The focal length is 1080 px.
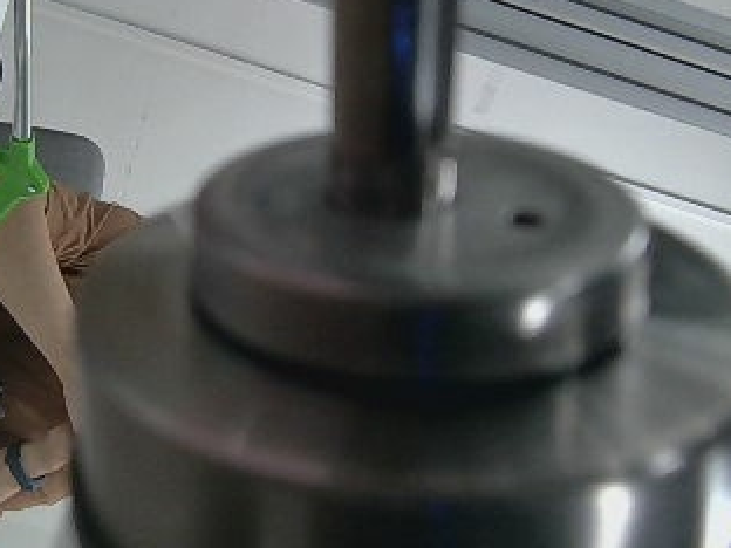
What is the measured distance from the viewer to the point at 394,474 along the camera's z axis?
138mm

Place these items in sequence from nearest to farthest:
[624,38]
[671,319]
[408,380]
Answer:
1. [408,380]
2. [671,319]
3. [624,38]

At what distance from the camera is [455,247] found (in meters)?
0.157

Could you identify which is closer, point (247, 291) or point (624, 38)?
point (247, 291)

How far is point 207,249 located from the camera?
0.157m

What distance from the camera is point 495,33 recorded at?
1.901 feet

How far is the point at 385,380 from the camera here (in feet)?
0.483

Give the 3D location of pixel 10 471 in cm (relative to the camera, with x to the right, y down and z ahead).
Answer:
(-42.7, 23.9, 129.0)

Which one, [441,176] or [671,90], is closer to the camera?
[441,176]

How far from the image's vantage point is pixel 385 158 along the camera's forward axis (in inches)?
6.32

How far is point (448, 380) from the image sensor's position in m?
0.148

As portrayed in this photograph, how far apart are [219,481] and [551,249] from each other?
5.7 cm

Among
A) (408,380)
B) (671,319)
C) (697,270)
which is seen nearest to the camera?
(408,380)

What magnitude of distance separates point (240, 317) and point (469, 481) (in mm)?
39

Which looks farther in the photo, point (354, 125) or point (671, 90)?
point (671, 90)

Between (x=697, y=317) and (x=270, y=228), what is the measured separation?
0.252 feet

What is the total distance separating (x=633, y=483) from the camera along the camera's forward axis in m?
0.147

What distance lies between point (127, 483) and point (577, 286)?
69mm

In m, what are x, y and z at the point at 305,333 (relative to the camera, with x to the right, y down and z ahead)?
(-0.008, 0.008, 0.148)

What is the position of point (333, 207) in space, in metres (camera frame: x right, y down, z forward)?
(-0.005, -0.010, 0.165)

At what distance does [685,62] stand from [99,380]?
503 millimetres

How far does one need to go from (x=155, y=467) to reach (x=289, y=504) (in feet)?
0.070

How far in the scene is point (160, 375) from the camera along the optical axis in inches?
6.00
